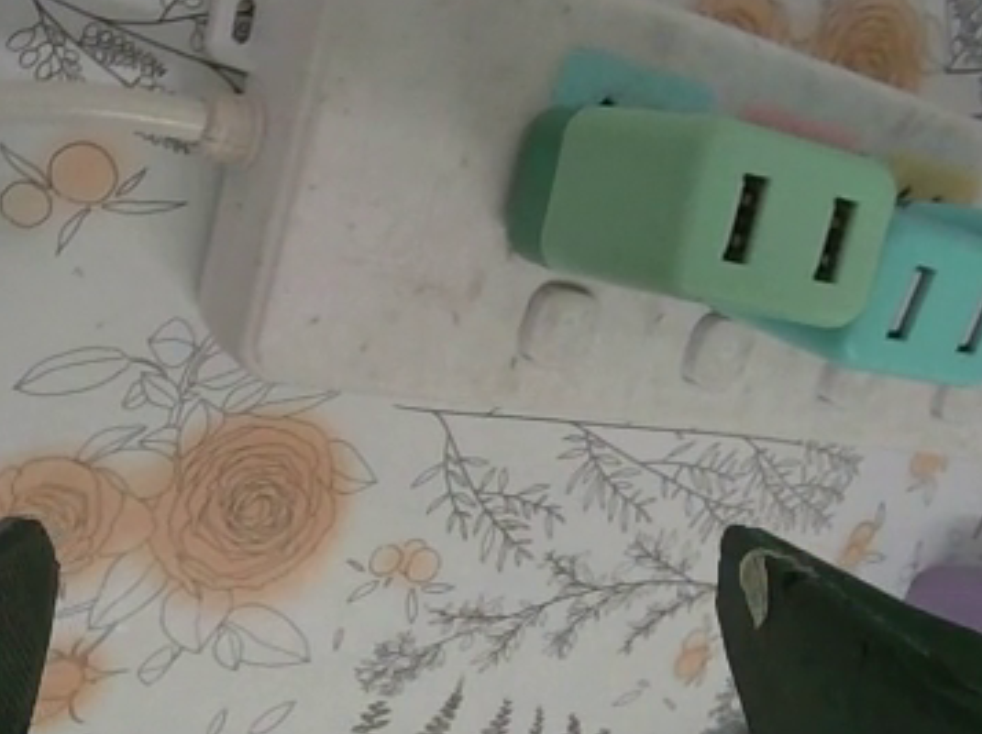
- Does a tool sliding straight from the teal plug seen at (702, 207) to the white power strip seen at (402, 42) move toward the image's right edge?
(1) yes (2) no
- (2)
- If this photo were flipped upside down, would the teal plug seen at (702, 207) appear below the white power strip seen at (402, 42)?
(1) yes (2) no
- (2)
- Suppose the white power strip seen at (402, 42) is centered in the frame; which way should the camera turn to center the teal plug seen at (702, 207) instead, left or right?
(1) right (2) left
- (1)
